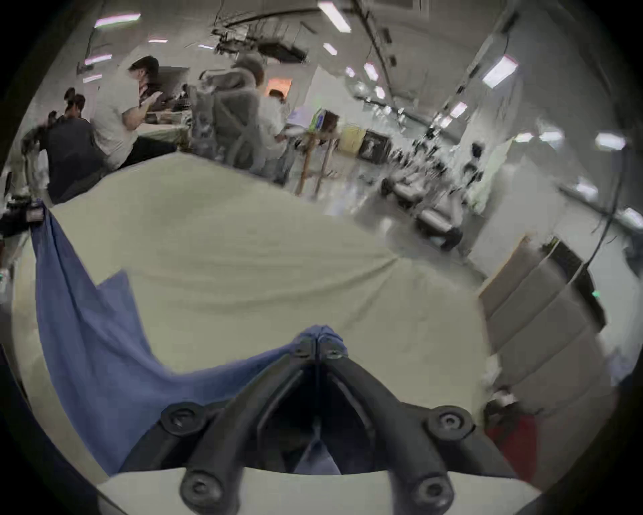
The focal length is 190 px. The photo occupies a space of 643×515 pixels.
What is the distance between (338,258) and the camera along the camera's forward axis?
56.6 centimetres

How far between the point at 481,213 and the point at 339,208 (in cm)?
228.4

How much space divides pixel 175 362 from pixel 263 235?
398mm

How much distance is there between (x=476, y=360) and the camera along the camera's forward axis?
398mm

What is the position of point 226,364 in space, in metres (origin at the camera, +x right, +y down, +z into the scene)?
(-0.152, 0.170, 0.249)

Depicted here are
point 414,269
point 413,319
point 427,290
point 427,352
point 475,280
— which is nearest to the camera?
point 427,352

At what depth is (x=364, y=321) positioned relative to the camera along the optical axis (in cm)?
41.4

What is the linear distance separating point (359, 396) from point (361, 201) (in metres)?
3.005

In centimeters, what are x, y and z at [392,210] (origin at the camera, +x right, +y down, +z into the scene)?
(119.8, -80.1, 302.9)

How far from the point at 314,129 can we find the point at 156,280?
5.735 ft

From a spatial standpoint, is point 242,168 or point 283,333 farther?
point 242,168

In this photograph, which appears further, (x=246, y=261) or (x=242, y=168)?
(x=242, y=168)

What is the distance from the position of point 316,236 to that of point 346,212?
1.788 m

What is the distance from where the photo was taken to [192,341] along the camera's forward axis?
9.92 inches

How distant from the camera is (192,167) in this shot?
0.796 m

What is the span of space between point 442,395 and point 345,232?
604 mm

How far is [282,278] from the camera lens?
43.3cm

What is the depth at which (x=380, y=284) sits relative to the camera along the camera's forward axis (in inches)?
21.19

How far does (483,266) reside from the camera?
208.6cm

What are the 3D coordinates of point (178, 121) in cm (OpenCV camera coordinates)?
(-211.8, -200.6, 180.1)

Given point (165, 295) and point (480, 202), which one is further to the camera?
point (480, 202)

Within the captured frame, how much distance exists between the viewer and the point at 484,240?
198.1 cm

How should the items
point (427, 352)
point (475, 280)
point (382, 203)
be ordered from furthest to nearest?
point (382, 203)
point (475, 280)
point (427, 352)
